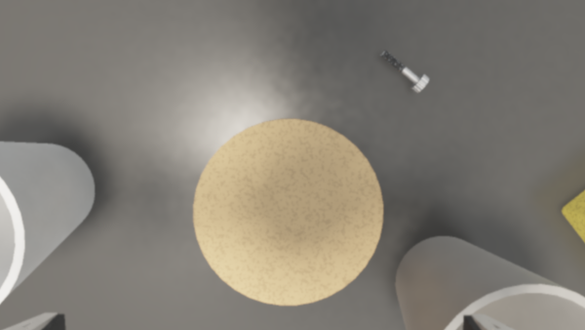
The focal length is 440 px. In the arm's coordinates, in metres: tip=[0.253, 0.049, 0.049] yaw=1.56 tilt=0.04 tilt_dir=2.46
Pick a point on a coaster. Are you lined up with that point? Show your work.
Coaster: at (288, 212)
Where the gripper would land: (275, 218)
Error right in the picture: about 0.007 m
Error up in the picture: about 0.003 m
Picture right, in the arm's axes = (cos(yaw), sin(yaw)) = (cos(1.56), sin(1.56)) = (0.011, 1.000)
Picture up, in the arm's axes = (-sin(yaw), cos(yaw)) = (-1.000, 0.011)
Move = error right * picture right + error up * picture up = 0.007 * (0.011, 1.000) + 0.003 * (-1.000, 0.011) = (-0.003, 0.007) m
Goal = tip + move = (0.253, 0.049) + (-0.003, 0.007) = (0.250, 0.056) m
Distance to move = sqrt((-0.003)^2 + 0.007^2) = 0.008 m
Lined up (within 0.02 m)? 0.008 < 0.02, so yes
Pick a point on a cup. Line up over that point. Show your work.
Cup: at (477, 280)
Where the gripper would land: (275, 218)
Error right in the picture: about 0.076 m
Error up in the picture: about -0.005 m
Picture right, in the arm's axes = (cos(yaw), sin(yaw)) = (cos(1.56), sin(1.56)) = (0.011, 1.000)
Picture up, in the arm's axes = (-sin(yaw), cos(yaw)) = (-1.000, 0.011)
Move = error right * picture right + error up * picture up = 0.076 * (0.011, 1.000) + (-0.005) * (-1.000, 0.011) = (0.006, 0.076) m
Goal = tip + move = (0.253, 0.049) + (0.006, 0.076) = (0.259, 0.125) m
Distance to move = sqrt(0.006^2 + 0.076^2) = 0.076 m
Lined up before moving (within 0.02 m)? 0.076 >= 0.02, so no
